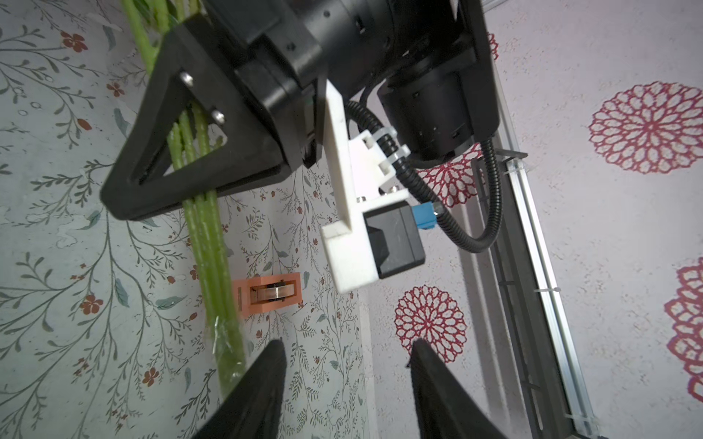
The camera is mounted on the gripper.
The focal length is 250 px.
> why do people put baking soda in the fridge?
it helps absorb bad smells.
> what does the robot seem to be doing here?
it looks like it's holding or moving a bunch of green stems, maybe as part of handling a bouquet.
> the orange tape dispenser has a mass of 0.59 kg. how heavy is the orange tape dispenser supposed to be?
it's given as 0.59 kg.
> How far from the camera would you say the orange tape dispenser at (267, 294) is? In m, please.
0.330 metres
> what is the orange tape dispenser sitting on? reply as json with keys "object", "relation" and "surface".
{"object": "orange tape dispenser", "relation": "on", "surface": "pale floral-patterned surface"}
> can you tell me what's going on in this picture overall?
a black robot arm with a white bracket and a ribbed cable is gripping a bundle of green stems. below it is a pale surface with a leafy floral print and an orange tape dispenser. off to the right there's a white area with red lacy flower shapes and a long metal rail.
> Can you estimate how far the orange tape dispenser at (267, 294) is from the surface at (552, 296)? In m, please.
0.517 metres
